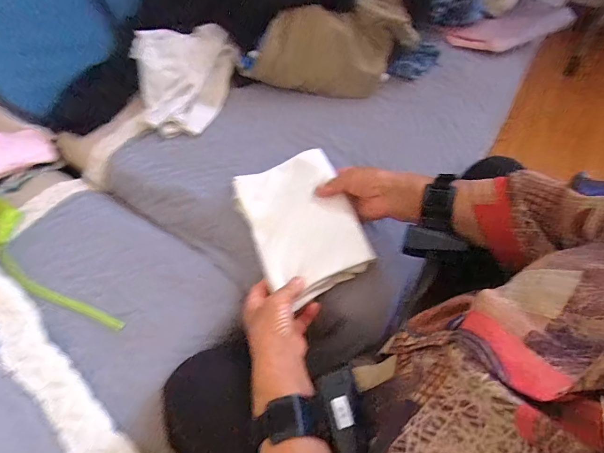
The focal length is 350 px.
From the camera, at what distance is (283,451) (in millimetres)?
291

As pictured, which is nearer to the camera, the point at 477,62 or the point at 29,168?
the point at 29,168

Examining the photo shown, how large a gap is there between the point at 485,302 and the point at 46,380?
1.511 feet

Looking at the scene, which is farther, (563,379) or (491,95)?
(491,95)

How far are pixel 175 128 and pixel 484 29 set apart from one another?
0.643 m

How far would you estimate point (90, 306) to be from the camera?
0.464 m

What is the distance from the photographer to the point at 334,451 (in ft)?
0.971

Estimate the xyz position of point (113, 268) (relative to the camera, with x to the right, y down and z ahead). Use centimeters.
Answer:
(-26.4, 5.8, 49.5)

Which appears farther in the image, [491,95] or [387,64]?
[491,95]

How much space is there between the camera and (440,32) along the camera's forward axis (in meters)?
0.688

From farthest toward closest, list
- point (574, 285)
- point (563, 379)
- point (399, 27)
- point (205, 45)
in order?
point (205, 45) → point (399, 27) → point (574, 285) → point (563, 379)

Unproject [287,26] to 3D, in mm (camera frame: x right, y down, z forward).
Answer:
(-23, -330, 585)

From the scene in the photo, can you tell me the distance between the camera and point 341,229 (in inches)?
18.36

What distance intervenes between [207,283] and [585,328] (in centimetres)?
40.5

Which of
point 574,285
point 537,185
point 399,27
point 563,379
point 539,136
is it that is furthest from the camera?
point 539,136

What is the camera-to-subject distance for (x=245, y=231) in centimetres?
49.9

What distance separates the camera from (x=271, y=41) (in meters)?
0.604

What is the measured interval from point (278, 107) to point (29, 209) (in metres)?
0.427

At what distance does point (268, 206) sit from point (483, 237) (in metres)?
0.274

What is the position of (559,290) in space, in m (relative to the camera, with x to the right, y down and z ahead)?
(0.177, 0.044, 0.241)

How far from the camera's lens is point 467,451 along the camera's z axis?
0.193 metres

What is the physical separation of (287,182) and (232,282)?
0.161m

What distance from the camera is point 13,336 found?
0.420 metres
